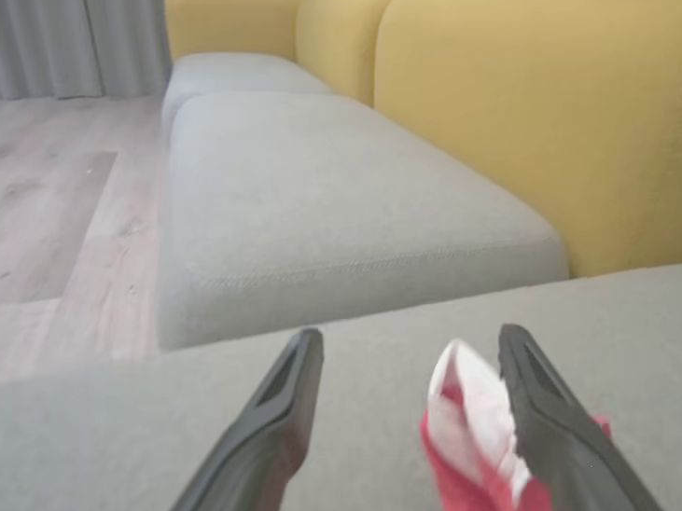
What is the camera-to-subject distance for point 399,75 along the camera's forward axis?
1336mm

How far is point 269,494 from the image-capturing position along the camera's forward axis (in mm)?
73

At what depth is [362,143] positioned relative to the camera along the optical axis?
3.020 ft

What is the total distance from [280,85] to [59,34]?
2.32 m

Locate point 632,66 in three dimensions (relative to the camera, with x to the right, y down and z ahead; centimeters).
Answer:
(38.6, -25.5, 57.8)

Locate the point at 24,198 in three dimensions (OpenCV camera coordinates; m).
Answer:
(-1.042, -0.185, 1.668)

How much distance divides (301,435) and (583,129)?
725 mm

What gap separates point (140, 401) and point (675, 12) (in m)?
0.71

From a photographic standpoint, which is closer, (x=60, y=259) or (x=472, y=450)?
(x=472, y=450)

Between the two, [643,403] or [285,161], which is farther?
[285,161]

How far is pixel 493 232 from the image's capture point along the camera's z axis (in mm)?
627

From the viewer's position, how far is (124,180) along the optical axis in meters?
1.84

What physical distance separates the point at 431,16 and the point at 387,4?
435 millimetres

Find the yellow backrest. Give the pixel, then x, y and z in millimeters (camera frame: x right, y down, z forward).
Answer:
(594, 115), at (370, -208, 642)

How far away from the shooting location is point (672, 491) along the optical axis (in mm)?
210

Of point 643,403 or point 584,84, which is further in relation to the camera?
point 584,84

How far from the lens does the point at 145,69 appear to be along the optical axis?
3409 mm

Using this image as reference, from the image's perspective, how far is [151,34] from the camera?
3.34 meters
